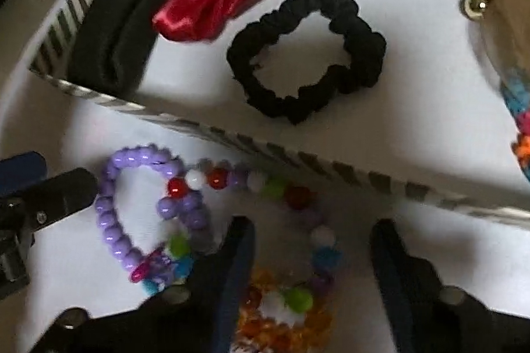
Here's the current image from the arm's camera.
**Question:** If the robot grabbed at the view's centre and missed the black scrunchie, which way should the next attempt move, right or left?
**Answer:** Right

**Question:** Is the pixel column number of the black scrunchie higher than that of the image's centre column?
**Answer:** Yes

